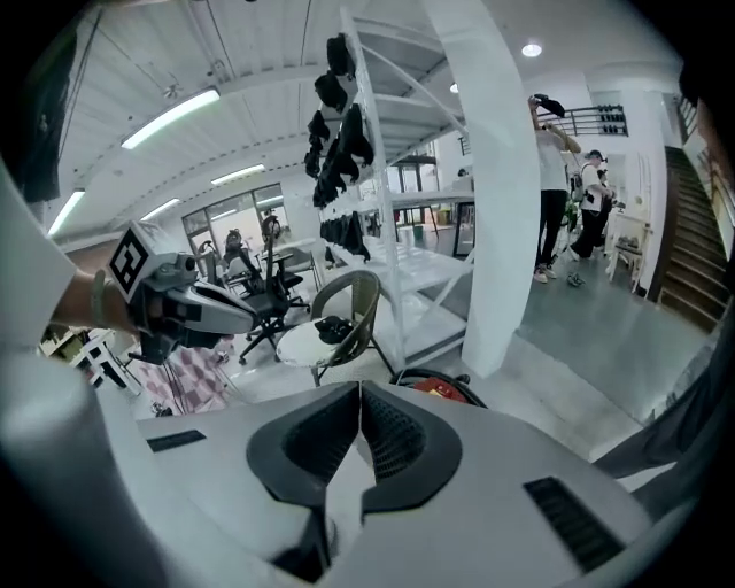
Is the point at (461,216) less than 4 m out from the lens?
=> yes
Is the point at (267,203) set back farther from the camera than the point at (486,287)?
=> yes
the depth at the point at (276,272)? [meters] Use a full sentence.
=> Looking through the camera, the point at (276,272) is about 1.55 m away.
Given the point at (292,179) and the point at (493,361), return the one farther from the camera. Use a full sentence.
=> Ranking the point at (292,179) and the point at (493,361) by depth, the farther comes out as the point at (292,179).
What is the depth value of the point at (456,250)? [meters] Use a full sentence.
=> The point at (456,250) lies at roughly 2.03 m from the camera.
